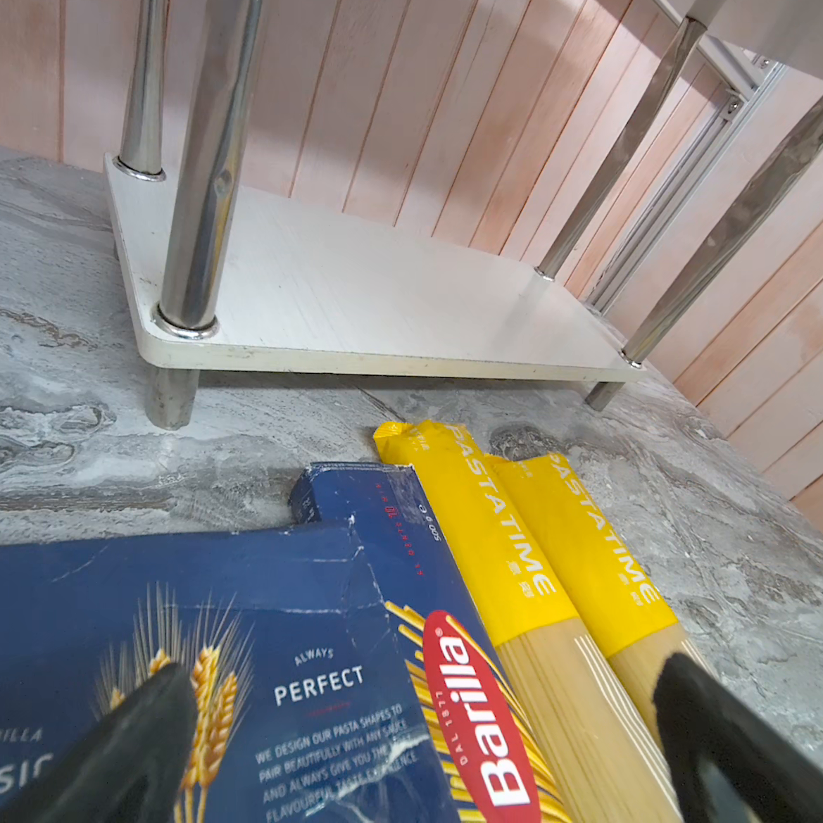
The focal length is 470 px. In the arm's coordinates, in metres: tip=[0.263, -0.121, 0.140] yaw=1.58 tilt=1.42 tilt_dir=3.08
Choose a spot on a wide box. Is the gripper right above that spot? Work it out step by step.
Wide box: pixel (55, 638)
Going straight down, the gripper lands at: (330, 793)
Gap right in the image ≈ -0.079 m
Gap up in the image ≈ 0.024 m
Image right, in the arm's axes = (cos(yaw), sin(yaw)) = (cos(1.58), sin(1.58)) = (-0.009, 1.000)
Image up, in the arm's axes = (-sin(yaw), cos(yaw)) = (-1.000, -0.009)
Move = gap right * image right + gap up * image up = -0.079 * (-0.009, 1.000) + 0.024 * (-1.000, -0.009) = (-0.023, -0.079) m
Goal = tip + move = (0.263, -0.121) + (-0.023, -0.079) = (0.240, -0.200) m
Distance to move = sqrt((-0.023)^2 + (-0.079)^2) = 0.082 m
Lined up (within 0.02 m)? 0.082 >= 0.02, so no
